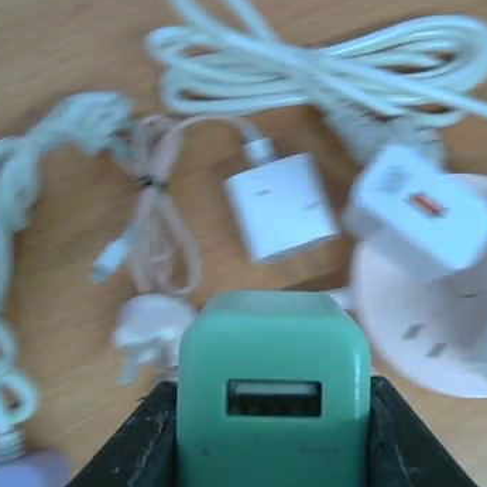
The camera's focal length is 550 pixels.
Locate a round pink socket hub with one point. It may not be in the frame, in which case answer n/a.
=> (429, 332)
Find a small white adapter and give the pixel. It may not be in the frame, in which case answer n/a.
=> (277, 208)
